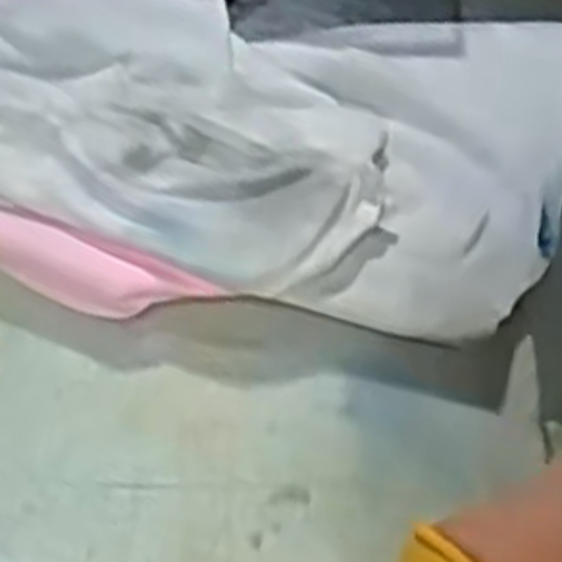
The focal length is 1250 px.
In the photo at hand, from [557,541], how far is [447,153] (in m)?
0.17

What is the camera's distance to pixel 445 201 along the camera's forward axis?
0.36m

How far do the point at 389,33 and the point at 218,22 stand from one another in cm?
5.6

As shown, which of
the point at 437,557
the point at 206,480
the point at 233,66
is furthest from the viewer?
the point at 233,66

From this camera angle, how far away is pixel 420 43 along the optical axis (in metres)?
0.40

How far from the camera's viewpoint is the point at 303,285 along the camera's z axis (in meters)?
0.34

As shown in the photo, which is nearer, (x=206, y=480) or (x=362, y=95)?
(x=206, y=480)

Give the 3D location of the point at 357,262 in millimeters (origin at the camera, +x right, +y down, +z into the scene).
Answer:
(21, -5, 343)

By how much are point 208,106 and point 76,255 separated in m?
0.06

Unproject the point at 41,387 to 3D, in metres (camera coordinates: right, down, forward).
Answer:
(-0.066, 0.029, 0.339)

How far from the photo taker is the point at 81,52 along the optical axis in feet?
1.22

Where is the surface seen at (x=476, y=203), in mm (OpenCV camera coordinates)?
(57, -23, 365)

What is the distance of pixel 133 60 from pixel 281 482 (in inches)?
5.32

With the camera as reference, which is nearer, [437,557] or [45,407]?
[437,557]

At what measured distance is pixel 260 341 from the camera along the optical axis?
343mm

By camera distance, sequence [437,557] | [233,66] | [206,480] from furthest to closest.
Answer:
[233,66]
[206,480]
[437,557]

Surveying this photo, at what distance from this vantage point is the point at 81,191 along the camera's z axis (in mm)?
345

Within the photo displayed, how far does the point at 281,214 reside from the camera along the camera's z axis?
0.34 meters

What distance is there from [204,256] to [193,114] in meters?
0.05

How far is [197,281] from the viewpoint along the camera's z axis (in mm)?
337

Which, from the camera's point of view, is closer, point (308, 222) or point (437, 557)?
point (437, 557)

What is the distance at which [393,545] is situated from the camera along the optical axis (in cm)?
31.6

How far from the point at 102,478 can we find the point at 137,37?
0.14m
